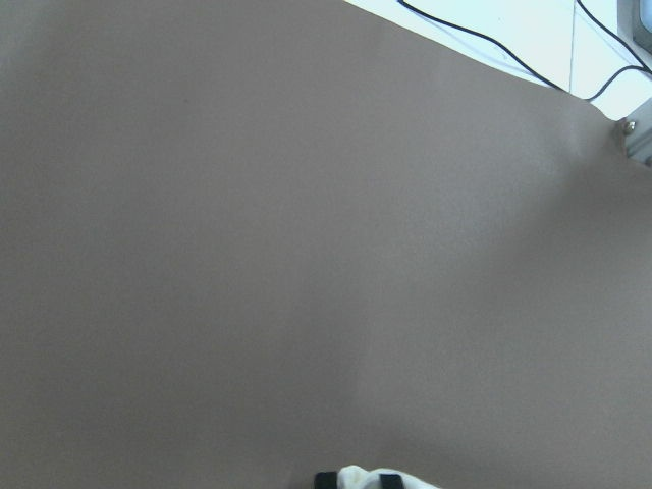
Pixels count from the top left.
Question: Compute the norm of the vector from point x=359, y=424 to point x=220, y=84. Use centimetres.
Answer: 17.8 cm

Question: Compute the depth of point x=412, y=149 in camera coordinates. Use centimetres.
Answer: 25.9 cm

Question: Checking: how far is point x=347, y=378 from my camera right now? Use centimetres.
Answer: 19.8 cm

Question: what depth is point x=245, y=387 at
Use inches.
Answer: 7.3 in

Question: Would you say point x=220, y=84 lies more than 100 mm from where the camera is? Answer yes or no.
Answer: yes

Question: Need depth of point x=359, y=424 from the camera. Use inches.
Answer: 7.6 in

